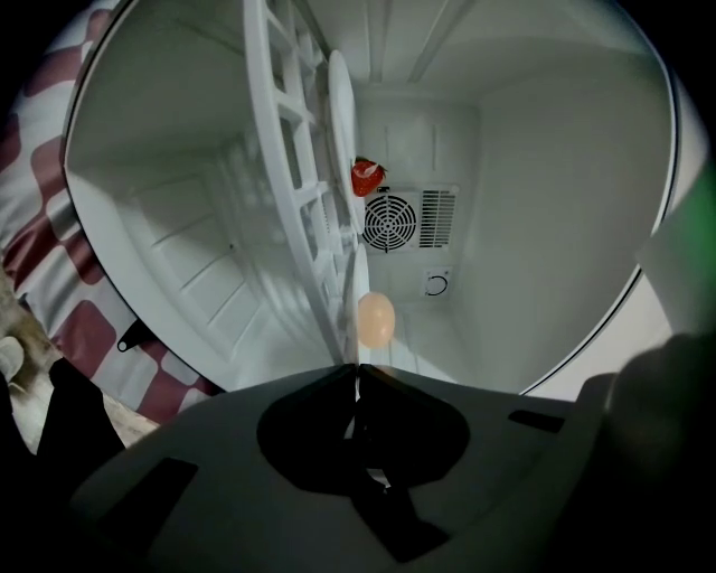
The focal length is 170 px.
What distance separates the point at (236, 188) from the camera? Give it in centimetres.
20.4 cm, roughly.

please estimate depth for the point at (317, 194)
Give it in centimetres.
The point at (317, 194) sits about 8.1 cm away.

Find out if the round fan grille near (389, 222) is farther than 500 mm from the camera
no

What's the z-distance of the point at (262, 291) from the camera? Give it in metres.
Approximately 0.309 m.

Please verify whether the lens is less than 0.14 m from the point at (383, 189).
no

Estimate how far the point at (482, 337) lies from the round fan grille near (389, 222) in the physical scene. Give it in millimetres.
Best guess: 210 mm.

